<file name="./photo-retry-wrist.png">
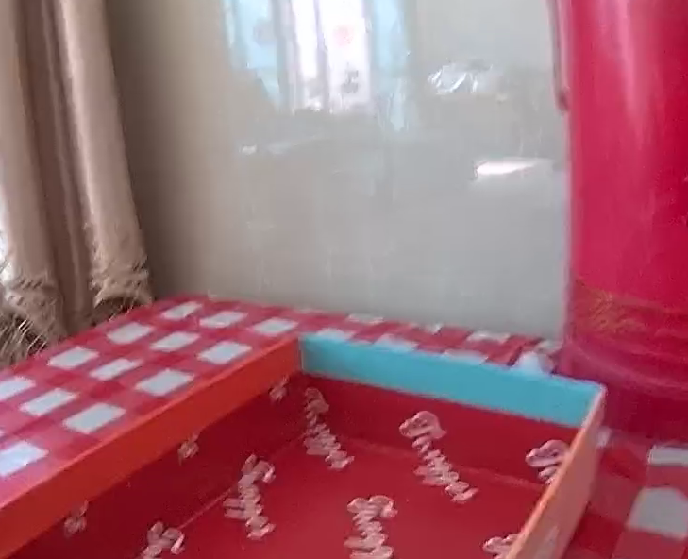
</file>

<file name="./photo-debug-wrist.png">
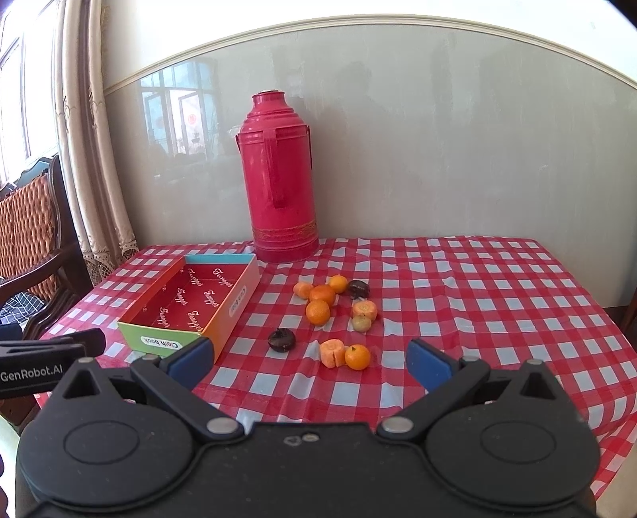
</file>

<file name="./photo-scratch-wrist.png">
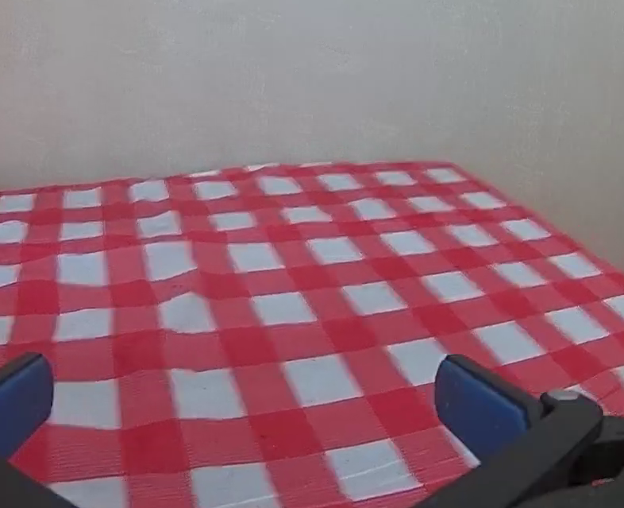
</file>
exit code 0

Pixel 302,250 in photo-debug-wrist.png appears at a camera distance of 25 inches.
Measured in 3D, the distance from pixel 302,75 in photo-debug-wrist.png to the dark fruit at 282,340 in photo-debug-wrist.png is 23 inches.
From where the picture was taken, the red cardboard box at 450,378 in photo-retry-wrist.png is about 13 inches away.
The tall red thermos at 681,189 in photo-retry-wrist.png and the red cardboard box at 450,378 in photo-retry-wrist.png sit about 6 inches from each other.
